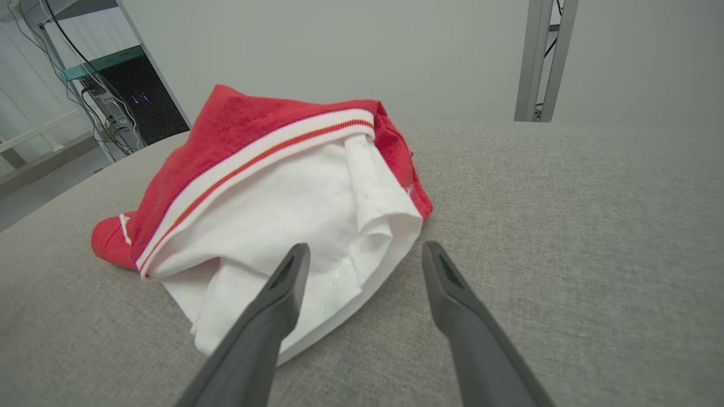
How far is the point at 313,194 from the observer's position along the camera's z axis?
0.125m

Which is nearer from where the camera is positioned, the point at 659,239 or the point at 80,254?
the point at 659,239

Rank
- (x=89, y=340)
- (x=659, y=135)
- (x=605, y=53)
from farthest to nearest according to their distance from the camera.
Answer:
(x=605, y=53), (x=659, y=135), (x=89, y=340)

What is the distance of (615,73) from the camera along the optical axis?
0.427m

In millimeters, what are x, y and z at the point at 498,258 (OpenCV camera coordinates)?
(70, 16, 142)

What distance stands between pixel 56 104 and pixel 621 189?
2.700 metres

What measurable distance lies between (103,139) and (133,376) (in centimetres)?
189.6

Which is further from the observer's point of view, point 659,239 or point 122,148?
point 122,148

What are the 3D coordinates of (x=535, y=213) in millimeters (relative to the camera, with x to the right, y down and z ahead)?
(101, -7, 161)

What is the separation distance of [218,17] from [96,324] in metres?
0.750

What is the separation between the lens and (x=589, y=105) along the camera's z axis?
47.2cm

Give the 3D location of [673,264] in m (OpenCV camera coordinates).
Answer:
(0.143, 0.018, 0.121)

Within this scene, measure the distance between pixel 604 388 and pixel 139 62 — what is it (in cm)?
187.7

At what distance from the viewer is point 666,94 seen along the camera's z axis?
412 mm

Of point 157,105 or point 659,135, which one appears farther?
point 157,105

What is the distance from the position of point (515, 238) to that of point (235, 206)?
0.146m

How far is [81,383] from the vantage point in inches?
5.50

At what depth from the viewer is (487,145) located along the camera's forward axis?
239 mm

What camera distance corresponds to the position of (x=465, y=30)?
1.541 feet

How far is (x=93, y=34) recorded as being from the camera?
64.28 inches

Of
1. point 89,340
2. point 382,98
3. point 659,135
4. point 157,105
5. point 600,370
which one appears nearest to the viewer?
point 600,370

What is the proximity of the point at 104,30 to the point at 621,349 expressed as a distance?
105.04 inches

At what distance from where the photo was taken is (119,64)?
4.055ft
